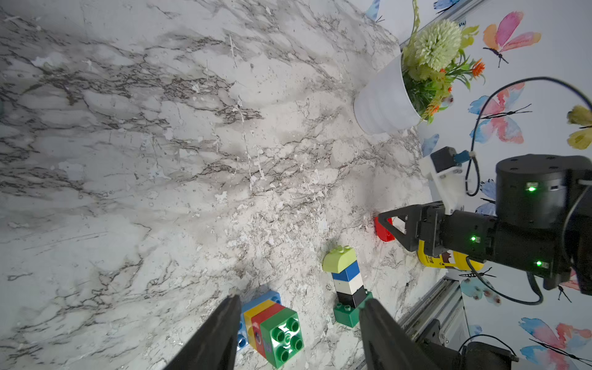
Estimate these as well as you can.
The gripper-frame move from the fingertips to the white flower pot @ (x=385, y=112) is 6.5 inches to the right, 1.2 inches up and 13.7 inches forward.
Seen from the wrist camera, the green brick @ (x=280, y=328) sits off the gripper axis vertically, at 3.9 inches down.
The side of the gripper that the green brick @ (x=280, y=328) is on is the left.
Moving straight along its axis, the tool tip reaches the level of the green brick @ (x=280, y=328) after 2.0 inches.
